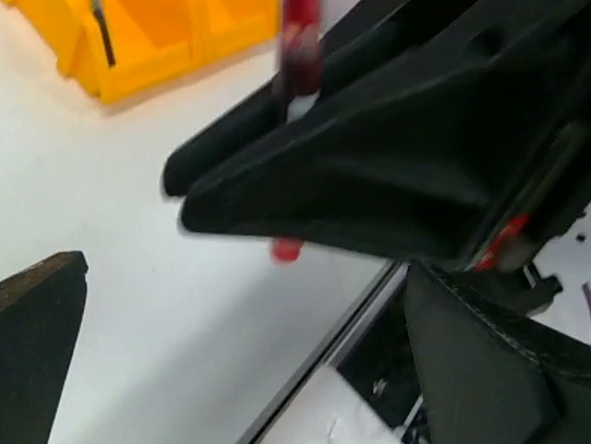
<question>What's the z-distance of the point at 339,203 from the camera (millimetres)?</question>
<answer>153 mm.</answer>
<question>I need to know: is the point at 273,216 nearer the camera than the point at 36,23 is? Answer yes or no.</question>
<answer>Yes</answer>
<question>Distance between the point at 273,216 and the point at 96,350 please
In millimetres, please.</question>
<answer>roughly 304 mm</answer>
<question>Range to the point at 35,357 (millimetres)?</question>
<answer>Roughly 117 mm from the viewpoint.</answer>
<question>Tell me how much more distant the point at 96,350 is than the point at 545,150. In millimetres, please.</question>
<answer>I'd say 259 mm.</answer>
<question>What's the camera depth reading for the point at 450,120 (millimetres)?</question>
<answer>It's 146 mm away.</answer>
